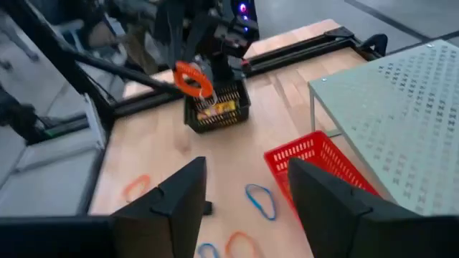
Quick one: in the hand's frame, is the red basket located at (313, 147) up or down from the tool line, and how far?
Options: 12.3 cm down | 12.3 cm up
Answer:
12.3 cm down
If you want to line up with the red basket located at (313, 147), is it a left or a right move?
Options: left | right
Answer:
right
